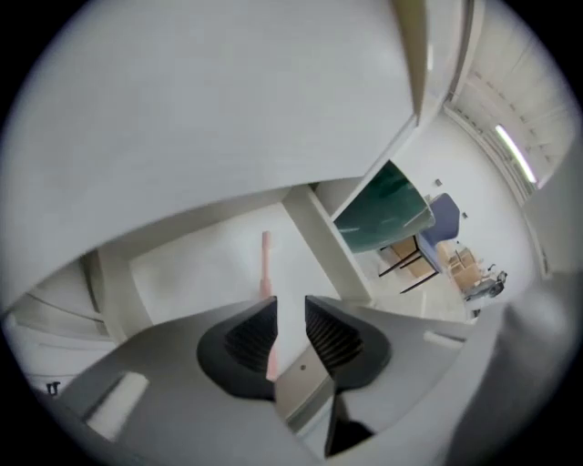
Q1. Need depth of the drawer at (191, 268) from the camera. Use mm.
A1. Its depth is about 144 mm.

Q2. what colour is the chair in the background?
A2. The chair is blue with dark legs.

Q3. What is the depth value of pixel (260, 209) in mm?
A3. Roughly 217 mm from the viewpoint.

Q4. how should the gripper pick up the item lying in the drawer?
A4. pinch it across its narrow handle

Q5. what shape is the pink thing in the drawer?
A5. long and thin

